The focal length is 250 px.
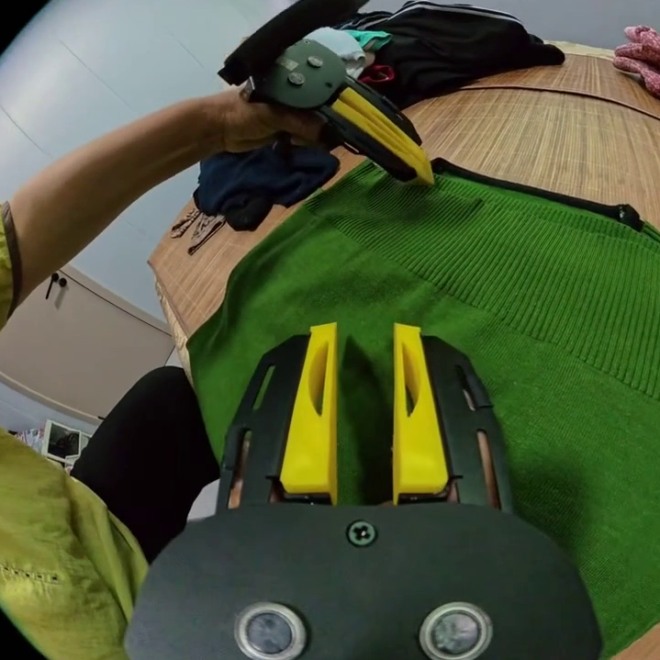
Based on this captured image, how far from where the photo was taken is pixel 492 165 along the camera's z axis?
23.5 cm

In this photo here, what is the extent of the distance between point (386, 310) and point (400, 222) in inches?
4.26

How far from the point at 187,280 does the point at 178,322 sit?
0.485 ft

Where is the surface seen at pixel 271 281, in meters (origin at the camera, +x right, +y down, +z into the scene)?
(-0.069, -0.056, 0.292)

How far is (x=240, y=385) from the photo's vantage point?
247mm

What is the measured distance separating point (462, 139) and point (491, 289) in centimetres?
30.3

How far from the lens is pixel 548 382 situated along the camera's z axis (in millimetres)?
110

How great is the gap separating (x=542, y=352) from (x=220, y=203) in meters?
0.71

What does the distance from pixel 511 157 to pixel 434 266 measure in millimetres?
220

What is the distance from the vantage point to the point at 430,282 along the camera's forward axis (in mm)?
188

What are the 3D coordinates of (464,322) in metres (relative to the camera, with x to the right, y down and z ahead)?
(0.092, -0.006, 0.159)

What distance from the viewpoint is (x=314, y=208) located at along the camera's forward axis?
0.33 m

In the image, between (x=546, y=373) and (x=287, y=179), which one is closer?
(x=546, y=373)

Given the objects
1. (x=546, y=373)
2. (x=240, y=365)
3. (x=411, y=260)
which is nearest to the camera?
(x=546, y=373)

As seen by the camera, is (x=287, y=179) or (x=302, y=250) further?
(x=287, y=179)

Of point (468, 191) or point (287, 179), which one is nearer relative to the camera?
point (468, 191)

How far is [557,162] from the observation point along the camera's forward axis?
18.3cm

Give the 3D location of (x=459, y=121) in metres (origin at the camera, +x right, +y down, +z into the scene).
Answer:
(0.207, -0.366, 0.318)

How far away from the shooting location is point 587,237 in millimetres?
131

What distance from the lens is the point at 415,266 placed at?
0.20m

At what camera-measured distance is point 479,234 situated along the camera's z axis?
0.19m

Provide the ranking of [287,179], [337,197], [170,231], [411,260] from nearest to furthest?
[411,260] → [337,197] → [287,179] → [170,231]

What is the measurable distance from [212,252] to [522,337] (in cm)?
61.8
